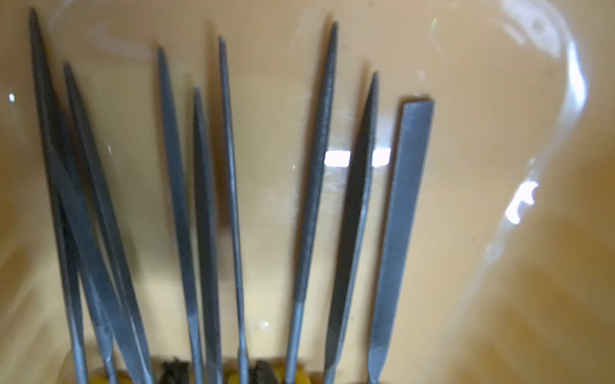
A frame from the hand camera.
Which lies at a shorter distance from the camera: the spot at (471, 66) or the spot at (354, 365)?
Answer:
The spot at (471, 66) is nearer.
Give an estimate of the distance between the spot at (502, 118) and the spot at (488, 24). Report lengths in centimetres.
Answer:
Estimated: 2.2 cm.
If I'm looking through this camera, how far away is the spot at (502, 118) in centimetres?
Answer:
Roughly 9.6 cm.
Is the spot at (545, 297) or the spot at (517, 71) the nearer one?
Answer:
The spot at (517, 71) is closer.
